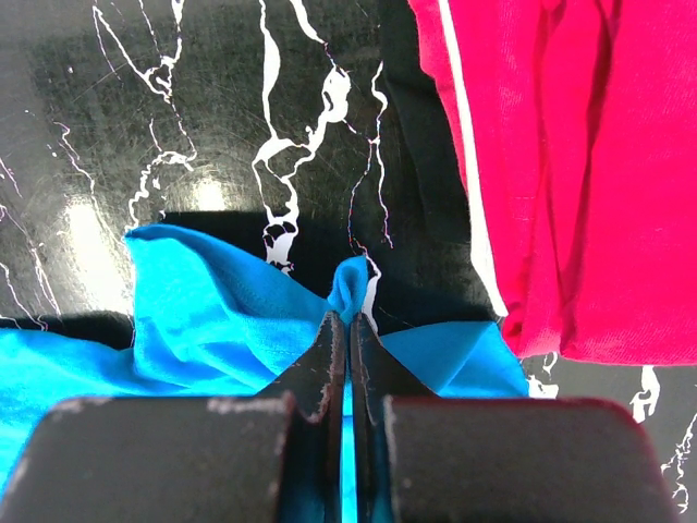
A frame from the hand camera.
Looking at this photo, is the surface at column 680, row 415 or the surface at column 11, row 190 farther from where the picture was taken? That would be the surface at column 680, row 415.
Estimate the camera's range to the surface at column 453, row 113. Close to 15.6 cm.
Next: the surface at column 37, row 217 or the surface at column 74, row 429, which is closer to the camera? Should be the surface at column 74, row 429.
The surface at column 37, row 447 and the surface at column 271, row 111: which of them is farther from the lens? The surface at column 271, row 111, I'd say.
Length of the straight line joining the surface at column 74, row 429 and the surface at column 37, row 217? Best guess: 21.2 cm.
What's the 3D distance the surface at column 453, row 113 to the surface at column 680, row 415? Estimated: 21.2 cm.
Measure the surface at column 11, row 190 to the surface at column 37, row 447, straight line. 21.5 cm
